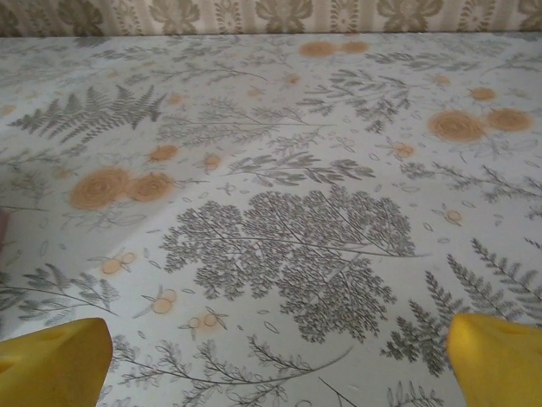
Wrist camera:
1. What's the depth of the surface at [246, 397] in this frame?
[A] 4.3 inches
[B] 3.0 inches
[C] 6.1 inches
C
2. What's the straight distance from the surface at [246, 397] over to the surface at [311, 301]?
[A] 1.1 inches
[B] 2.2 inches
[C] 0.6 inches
B
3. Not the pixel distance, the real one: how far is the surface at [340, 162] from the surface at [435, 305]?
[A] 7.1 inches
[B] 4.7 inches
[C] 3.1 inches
B
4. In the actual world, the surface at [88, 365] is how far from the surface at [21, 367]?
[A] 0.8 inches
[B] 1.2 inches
A
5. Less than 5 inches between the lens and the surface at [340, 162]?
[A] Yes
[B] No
B
